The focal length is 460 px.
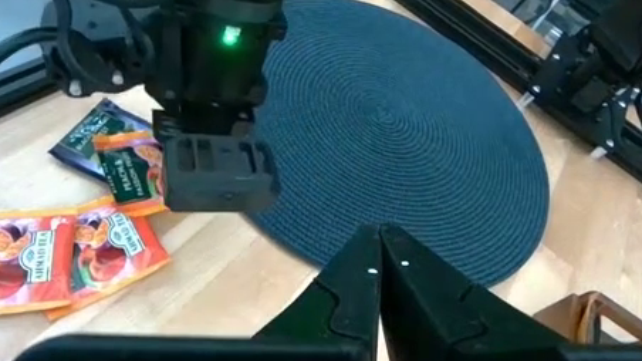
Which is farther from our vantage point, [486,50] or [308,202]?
[486,50]

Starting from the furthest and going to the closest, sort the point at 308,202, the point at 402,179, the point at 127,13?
the point at 402,179, the point at 308,202, the point at 127,13

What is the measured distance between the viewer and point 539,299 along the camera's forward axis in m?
0.400

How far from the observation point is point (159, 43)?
22.0 cm

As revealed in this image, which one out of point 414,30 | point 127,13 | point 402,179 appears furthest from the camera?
point 414,30

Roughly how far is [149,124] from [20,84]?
0.092m

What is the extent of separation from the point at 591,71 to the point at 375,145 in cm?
29.1

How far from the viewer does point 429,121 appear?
1.581ft

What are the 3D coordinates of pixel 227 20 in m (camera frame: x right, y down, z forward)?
(-0.044, -0.077, 0.218)

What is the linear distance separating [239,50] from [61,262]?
170 millimetres

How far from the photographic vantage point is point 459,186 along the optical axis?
0.442 meters

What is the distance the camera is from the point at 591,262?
44.9 centimetres

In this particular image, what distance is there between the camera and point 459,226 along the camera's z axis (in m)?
0.414

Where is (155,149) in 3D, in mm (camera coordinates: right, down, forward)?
(-123, -23, 342)

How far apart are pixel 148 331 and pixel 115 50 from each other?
0.168 meters

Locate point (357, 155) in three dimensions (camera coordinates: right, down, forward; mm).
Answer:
(33, -23, 420)

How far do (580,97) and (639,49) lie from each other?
9.7 cm

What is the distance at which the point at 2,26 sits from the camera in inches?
54.10

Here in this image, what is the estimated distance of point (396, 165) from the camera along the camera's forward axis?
430 millimetres

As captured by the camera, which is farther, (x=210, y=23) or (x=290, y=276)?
(x=290, y=276)

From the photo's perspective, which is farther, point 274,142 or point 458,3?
point 458,3

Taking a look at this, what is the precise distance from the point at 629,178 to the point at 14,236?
625mm

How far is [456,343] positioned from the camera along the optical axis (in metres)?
0.058
